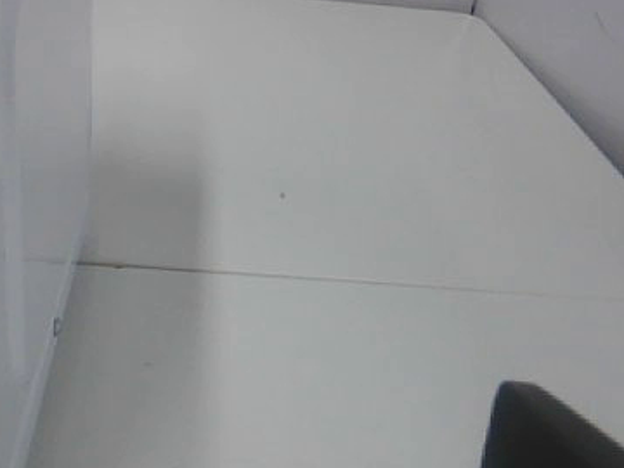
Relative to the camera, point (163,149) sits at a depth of 568 mm.
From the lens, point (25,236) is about 281 mm away.
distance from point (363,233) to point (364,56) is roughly 295 mm
